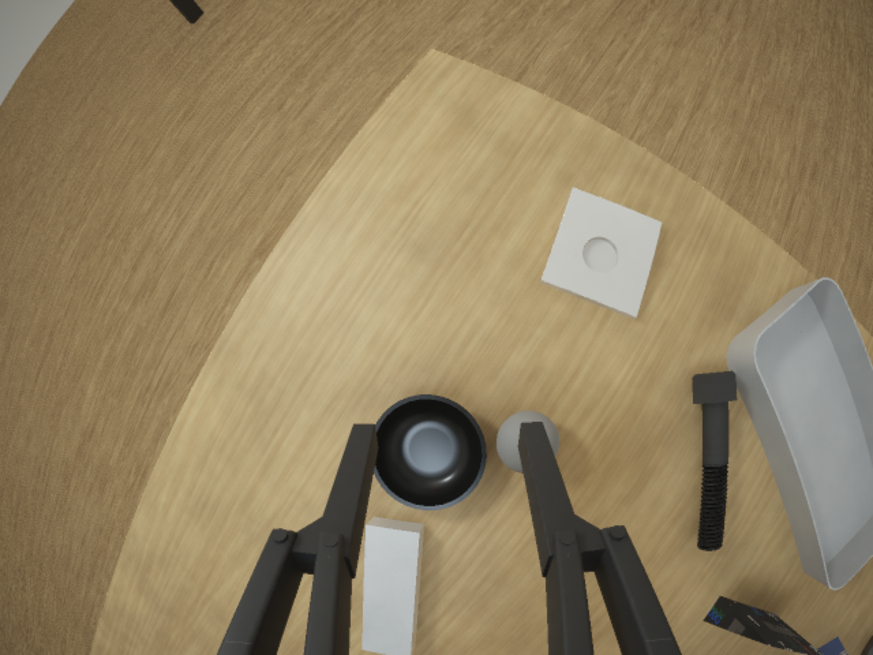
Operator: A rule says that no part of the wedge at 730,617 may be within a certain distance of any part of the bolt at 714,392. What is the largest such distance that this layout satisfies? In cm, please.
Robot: 5.8
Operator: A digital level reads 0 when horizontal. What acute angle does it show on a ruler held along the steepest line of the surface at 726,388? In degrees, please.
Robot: 0
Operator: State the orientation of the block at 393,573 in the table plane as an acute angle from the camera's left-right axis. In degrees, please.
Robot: 86
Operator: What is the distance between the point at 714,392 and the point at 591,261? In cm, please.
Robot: 12.2
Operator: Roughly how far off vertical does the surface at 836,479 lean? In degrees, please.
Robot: 90
